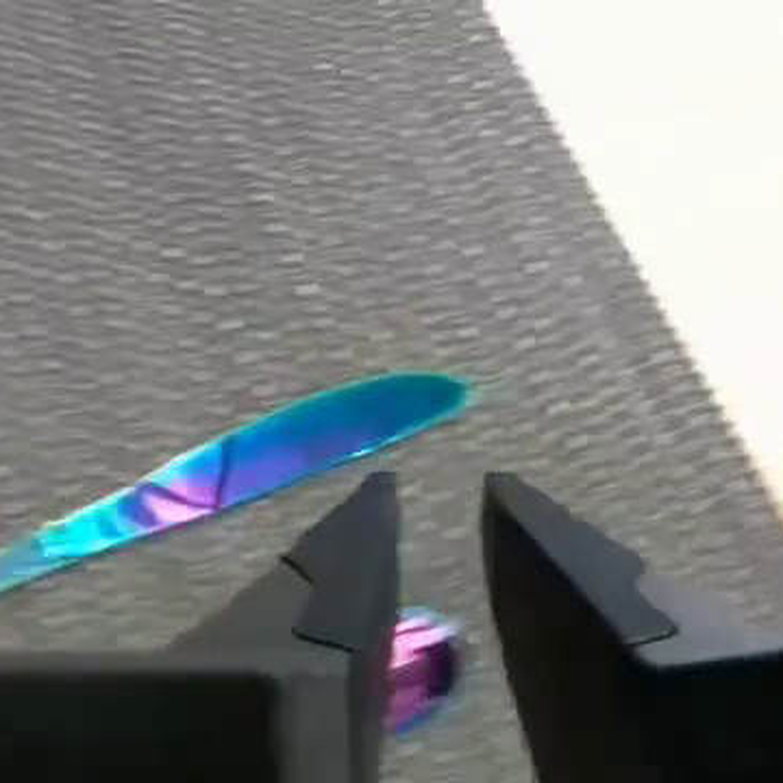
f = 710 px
[request] How far must I push the gripper forward so the fingertips line up with the spoon (centimeters)? Number only.
[reply] 5.3
[request] In the wrist camera image, what side-to-side and up-down translation aligns the tool tip with the spoon (centimeters)? Number only. Use signs: + is right and up.
[reply] (-0.4, -7.3)
